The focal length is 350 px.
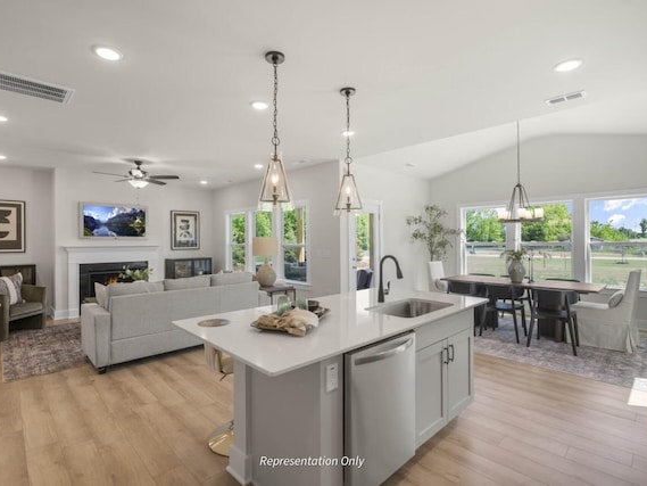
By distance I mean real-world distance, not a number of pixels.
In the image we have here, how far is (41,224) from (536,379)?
7.92 metres

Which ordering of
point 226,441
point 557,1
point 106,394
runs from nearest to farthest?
point 557,1 → point 226,441 → point 106,394

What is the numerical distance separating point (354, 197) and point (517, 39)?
148 cm

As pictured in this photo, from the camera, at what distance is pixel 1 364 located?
144 inches

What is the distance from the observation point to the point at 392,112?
357 centimetres

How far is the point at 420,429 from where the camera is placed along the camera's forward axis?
7.14 ft

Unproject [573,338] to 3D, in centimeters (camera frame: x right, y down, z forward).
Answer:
(294, 113, 418)

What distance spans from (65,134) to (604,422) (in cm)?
599

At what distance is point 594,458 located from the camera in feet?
7.27

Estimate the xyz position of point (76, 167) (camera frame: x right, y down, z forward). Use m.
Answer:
(-4.30, -1.31, 5.91)

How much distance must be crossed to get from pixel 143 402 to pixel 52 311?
180 inches

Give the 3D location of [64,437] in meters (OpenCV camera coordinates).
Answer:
(-1.81, 1.36, 2.36)

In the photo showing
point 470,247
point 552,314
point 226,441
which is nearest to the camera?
point 226,441

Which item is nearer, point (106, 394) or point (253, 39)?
point (253, 39)

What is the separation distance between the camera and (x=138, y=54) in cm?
235

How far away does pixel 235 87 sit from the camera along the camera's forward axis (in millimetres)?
2905

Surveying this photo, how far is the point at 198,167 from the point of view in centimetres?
612

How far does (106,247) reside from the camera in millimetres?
6365

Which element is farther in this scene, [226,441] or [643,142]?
[643,142]

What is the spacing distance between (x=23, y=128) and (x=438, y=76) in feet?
14.5

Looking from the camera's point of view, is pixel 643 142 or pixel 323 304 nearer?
pixel 323 304

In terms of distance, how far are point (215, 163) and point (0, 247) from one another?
3.96 metres

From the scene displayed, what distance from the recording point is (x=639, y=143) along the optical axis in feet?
17.3
